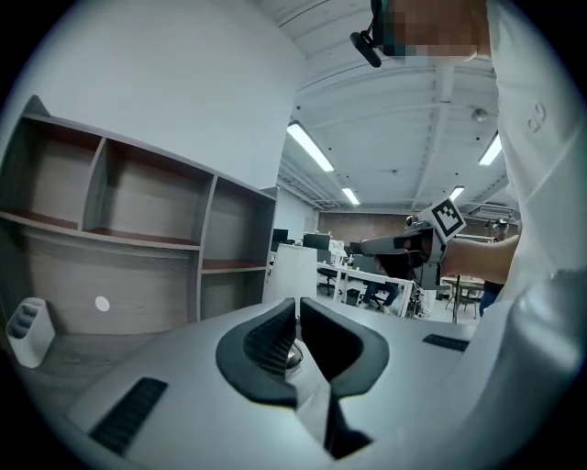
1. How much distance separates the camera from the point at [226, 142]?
Approximately 49.5 centimeters.
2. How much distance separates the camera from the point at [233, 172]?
Approximately 54.7 centimeters.
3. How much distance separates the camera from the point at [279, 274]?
Approximately 37.9 centimeters.
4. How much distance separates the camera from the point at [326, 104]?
Approximately 150.1 centimeters.
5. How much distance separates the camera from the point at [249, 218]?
Approximately 63.4 centimeters.
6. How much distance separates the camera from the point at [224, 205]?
Approximately 53.1 centimeters.
